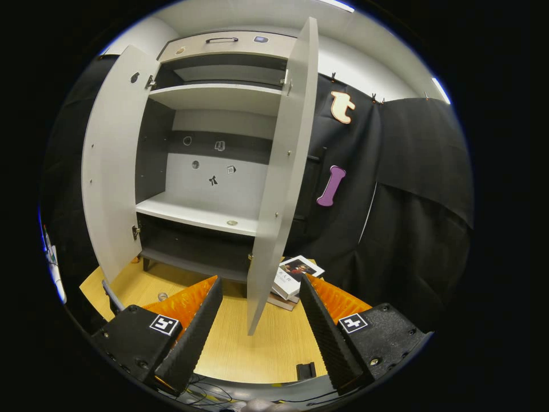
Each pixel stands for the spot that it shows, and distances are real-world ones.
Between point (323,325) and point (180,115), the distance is 86.6 cm.
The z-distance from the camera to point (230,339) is 37.5 cm.
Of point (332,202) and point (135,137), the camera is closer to point (135,137).
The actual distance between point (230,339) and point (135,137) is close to 82.7 cm.
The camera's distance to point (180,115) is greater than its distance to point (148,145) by 10.2 cm.
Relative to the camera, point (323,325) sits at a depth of 7.7 cm.
